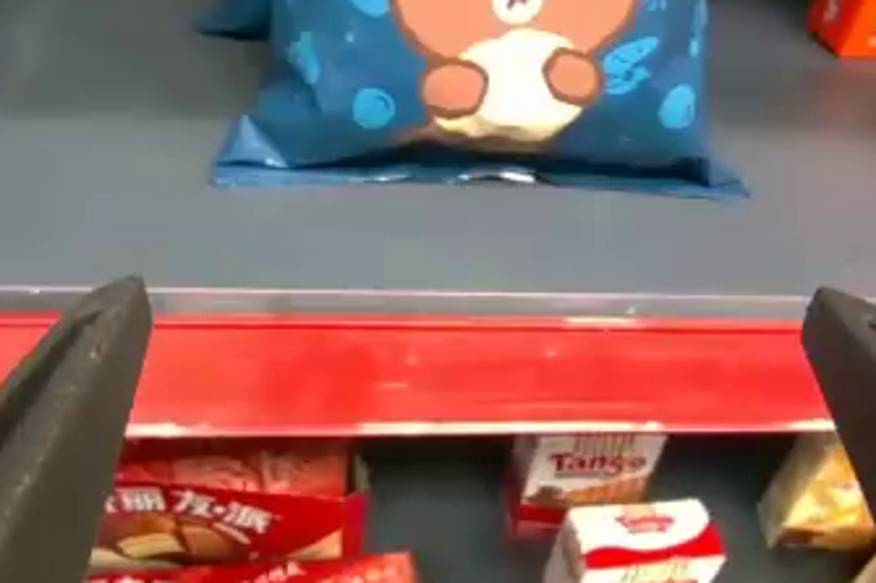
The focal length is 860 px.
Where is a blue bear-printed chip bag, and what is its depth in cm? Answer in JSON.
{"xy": [487, 11], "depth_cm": 28.1}
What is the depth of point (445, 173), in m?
0.33
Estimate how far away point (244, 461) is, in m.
0.59
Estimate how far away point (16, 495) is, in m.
0.08
